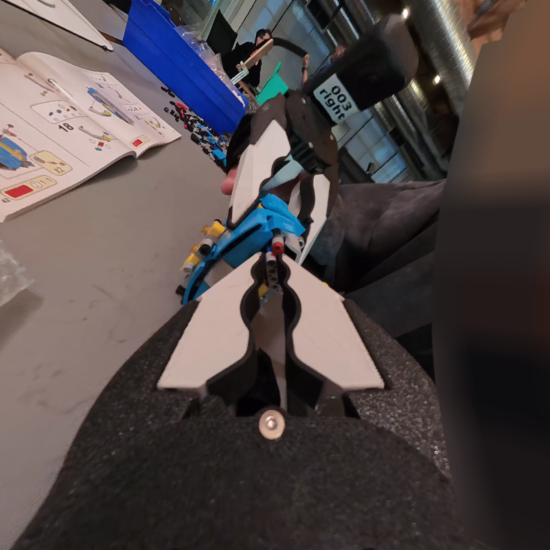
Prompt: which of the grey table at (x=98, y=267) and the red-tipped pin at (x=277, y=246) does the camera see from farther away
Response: the grey table

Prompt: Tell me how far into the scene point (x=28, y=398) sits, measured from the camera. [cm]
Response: around 10.9 centimeters

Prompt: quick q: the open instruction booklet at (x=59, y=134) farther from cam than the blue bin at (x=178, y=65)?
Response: nope

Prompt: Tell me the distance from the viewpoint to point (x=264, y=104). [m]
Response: around 0.183 meters

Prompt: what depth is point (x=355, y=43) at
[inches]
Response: around 6.8 inches

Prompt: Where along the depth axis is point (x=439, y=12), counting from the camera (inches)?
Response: around 101.9 inches

